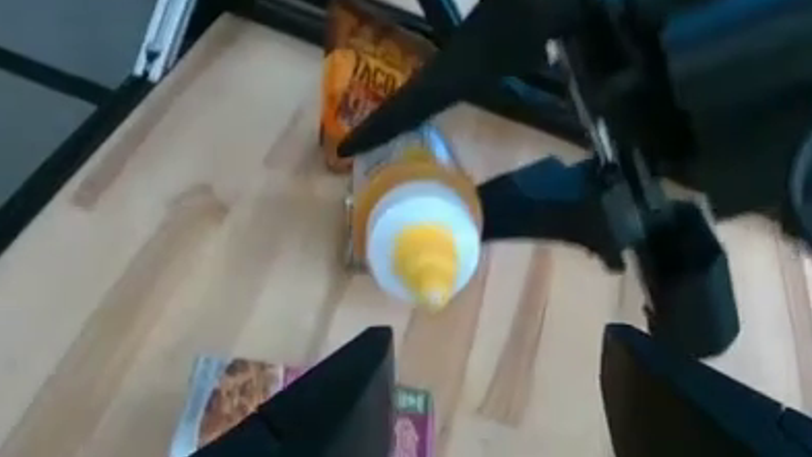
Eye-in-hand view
1. What planar nudge makes the fingers point straight at the bottle @ (410, 218) in cm?
left by 2.0 centimetres / up by 0.7 centimetres
2. How much more forward travel do the fingers need to be level with the bottle @ (410, 218) in cm?
approximately 5.3 centimetres
